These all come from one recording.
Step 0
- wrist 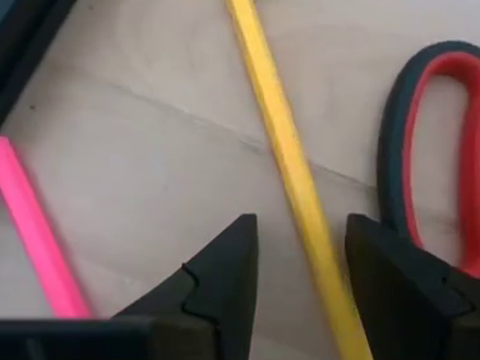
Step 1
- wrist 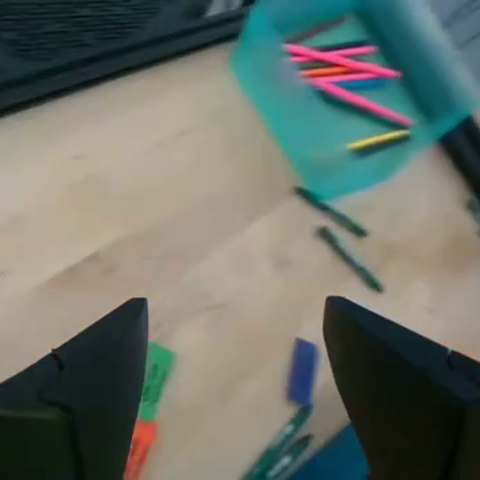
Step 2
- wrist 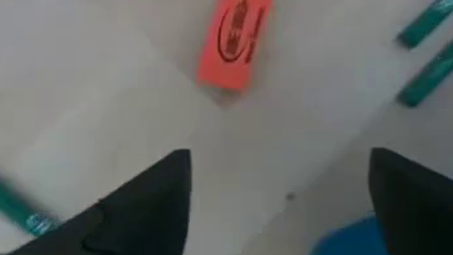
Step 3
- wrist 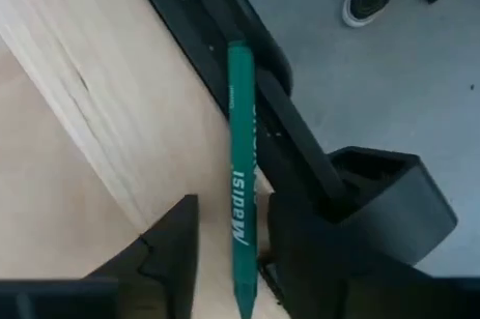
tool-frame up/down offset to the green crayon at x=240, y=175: Up: 2.0 cm
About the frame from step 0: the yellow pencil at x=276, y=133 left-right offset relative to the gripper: Left: 0.7 cm
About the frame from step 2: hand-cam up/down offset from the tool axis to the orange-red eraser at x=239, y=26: Up: 2.6 cm
